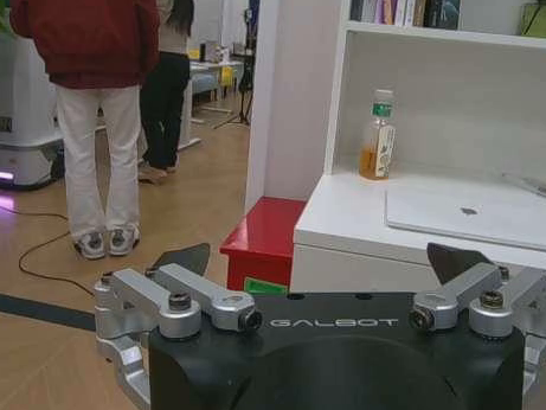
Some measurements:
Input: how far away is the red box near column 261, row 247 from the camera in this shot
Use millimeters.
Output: 1036 millimeters
